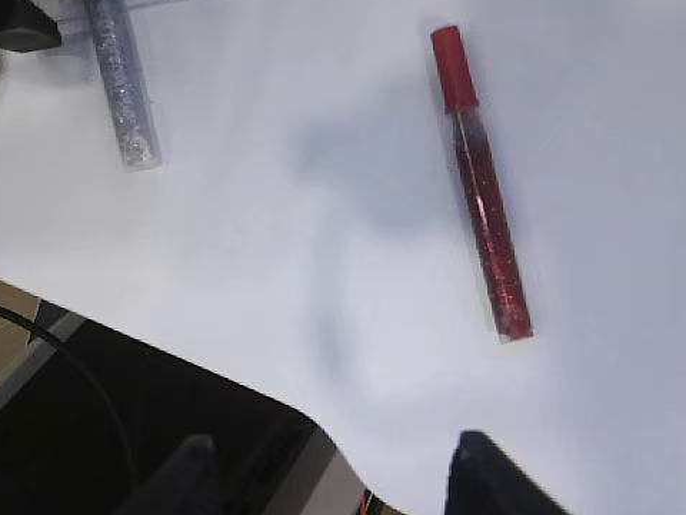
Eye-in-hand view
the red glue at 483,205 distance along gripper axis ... 6.9 in
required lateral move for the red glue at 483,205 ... right
